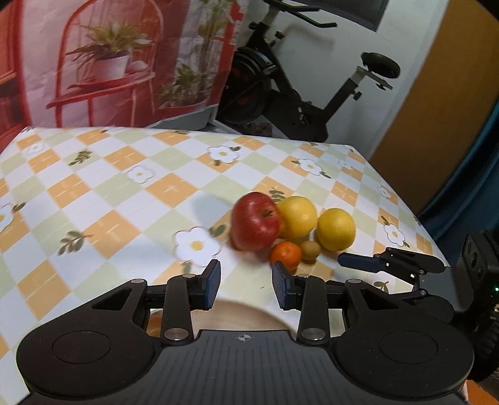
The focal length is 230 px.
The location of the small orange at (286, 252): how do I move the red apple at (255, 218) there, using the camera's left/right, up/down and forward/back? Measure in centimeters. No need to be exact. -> right 4 cm, then down 4 cm, then forward 1 cm
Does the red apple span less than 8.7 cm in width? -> yes
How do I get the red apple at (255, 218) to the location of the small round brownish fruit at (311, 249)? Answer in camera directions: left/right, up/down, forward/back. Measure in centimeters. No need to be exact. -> right 7 cm, then down 4 cm, then forward 3 cm
